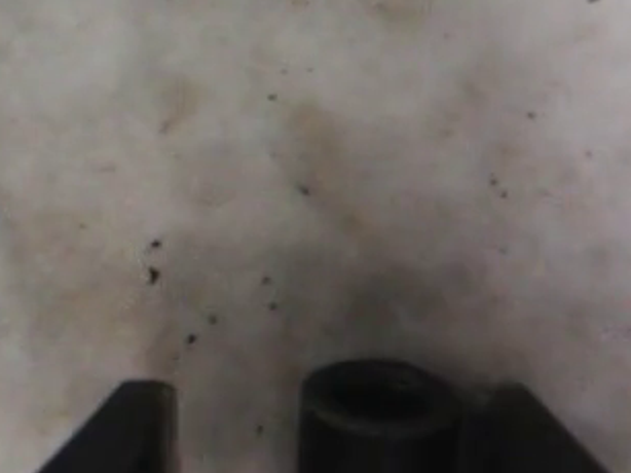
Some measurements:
Input: What's the as-the-crow-flies distance from pixel column 449, row 196 to the bench at column 260, row 23? Answer in cm. Return JSON.
Output: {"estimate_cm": 2.9}
Input: What's the as-the-crow-flies distance from pixel column 46, row 278 to pixel column 206, row 461? Answer in cm. Return JSON.
Output: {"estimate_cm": 3.0}
Input: What's the as-the-crow-flies distance from pixel column 120, row 19 to pixel column 422, row 101? Answer in cm. Return JSON.
Output: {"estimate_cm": 3.6}
Input: What's the as-the-crow-flies distance from pixel column 126, row 81 to pixel column 416, row 62? Answer in cm. Return JSON.
Output: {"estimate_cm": 3.4}
Input: How far away does the bench at column 260, row 23 sit from the point where this was shot? Answer in cm. Return JSON.
Output: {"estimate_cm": 11.2}
Input: How far into the scene is pixel column 416, row 62, counting from the camera? Answer in cm. Return JSON.
Output: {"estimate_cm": 11.1}
